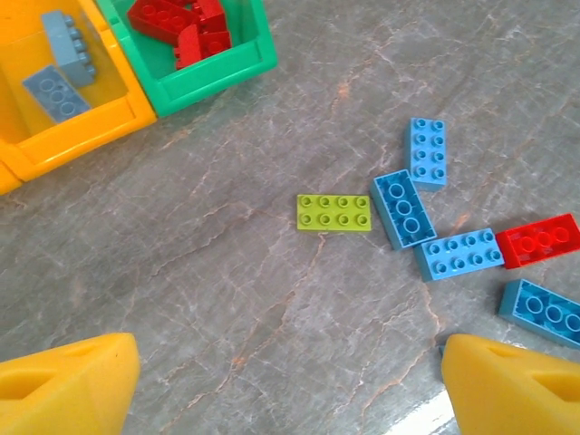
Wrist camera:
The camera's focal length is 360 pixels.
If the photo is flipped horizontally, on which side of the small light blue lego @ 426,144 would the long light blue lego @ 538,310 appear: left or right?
left
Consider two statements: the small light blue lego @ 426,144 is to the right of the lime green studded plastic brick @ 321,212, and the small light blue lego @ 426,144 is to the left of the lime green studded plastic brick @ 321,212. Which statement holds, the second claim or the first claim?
the first claim
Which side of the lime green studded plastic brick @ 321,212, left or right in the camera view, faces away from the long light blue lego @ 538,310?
left
